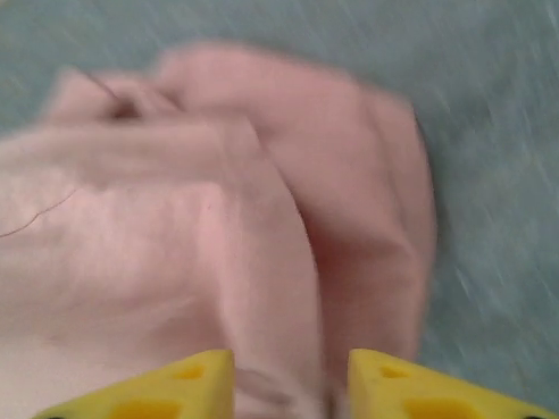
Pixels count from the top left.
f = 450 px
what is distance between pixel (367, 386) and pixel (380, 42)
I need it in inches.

That's roughly 8.9 in.

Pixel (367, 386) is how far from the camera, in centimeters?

Pixel (367, 386) sits about 7.4 cm away.

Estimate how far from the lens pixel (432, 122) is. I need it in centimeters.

It's 23.1 cm away.

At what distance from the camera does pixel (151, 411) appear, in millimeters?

It's 72 mm away.

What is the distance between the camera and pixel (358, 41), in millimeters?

Around 262 mm.

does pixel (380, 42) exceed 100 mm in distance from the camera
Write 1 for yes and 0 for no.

1

